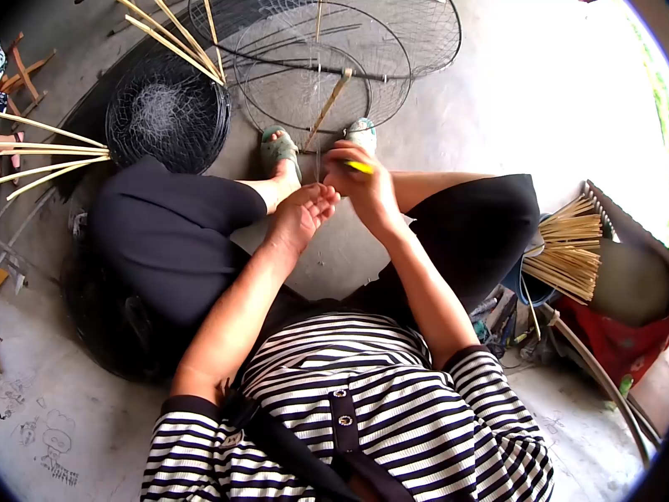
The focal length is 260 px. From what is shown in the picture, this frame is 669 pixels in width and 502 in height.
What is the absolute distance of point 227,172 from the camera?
59.6 cm

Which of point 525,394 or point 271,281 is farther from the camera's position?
point 525,394

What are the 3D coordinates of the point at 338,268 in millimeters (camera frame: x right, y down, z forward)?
(11, 47, 703)

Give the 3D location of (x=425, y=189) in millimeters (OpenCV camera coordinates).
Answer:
(166, -112, 441)

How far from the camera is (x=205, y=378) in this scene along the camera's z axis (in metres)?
0.257

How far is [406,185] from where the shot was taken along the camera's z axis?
1.492 ft

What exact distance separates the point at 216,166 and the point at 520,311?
1.238 metres

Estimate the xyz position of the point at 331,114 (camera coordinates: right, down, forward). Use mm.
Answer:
(-4, -348, 596)

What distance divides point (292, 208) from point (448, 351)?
298 millimetres

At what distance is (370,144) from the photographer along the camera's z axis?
0.611 metres

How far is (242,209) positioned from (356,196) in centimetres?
22.2

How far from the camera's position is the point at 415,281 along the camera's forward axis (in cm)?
32.5

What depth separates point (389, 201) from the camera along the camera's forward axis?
32.0 cm

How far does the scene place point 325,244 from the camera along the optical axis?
0.679 metres

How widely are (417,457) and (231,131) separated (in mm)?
707

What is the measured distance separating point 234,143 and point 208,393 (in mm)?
556

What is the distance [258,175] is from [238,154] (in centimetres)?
9.1

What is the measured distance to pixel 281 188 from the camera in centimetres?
51.9

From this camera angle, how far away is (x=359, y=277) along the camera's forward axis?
28.24 inches

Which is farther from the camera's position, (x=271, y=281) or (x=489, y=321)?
(x=489, y=321)
